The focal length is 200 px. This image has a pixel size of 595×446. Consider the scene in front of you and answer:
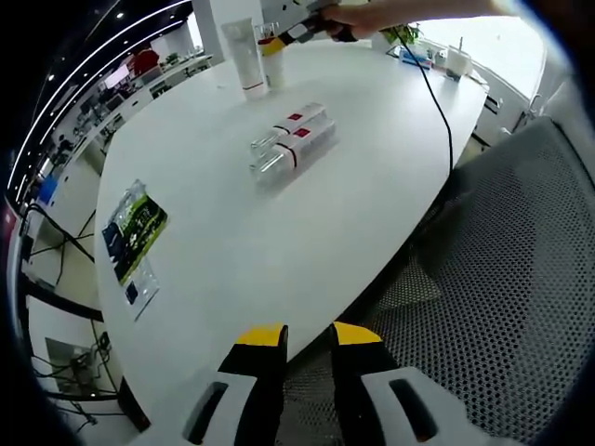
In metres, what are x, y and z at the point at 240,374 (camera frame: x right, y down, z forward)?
(-0.027, 0.058, 0.062)

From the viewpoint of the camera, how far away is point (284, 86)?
1.103 feet

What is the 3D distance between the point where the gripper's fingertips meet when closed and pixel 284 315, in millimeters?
27

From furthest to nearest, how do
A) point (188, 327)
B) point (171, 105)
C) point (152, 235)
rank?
point (171, 105) → point (152, 235) → point (188, 327)

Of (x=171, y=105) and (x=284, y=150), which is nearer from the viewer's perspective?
(x=284, y=150)

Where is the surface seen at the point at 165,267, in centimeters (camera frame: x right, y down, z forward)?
(-15.2, 3.5, 16.9)

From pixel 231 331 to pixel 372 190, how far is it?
0.187 metres

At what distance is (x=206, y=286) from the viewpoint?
0.518ft

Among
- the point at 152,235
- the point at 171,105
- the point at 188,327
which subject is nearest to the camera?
the point at 188,327

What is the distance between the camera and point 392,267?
0.518 ft

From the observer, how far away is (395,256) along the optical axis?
0.522 ft

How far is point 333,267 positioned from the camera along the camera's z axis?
15.9 centimetres

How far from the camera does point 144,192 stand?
0.733 ft

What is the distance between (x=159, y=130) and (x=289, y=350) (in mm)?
533

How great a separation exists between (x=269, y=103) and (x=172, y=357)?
0.405m

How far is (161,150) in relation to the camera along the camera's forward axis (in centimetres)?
27.9

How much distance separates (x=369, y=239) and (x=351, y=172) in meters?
0.081

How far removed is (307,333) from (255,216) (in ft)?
0.386

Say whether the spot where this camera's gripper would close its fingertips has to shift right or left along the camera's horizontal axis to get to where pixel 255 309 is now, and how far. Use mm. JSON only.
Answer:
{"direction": "left", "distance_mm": 39}

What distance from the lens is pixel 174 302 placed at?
15.1 centimetres

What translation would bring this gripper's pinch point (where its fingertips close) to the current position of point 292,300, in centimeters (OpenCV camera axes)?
(-0.9, 0.1, 2.5)

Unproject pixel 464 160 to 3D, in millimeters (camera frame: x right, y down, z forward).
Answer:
(241, -114, 212)

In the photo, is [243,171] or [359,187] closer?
[359,187]

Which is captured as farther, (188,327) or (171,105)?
(171,105)

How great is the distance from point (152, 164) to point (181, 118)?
167mm

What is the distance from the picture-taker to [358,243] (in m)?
0.166

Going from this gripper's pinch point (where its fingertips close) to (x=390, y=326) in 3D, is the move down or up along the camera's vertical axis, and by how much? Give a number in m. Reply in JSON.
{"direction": "down", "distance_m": 0.022}
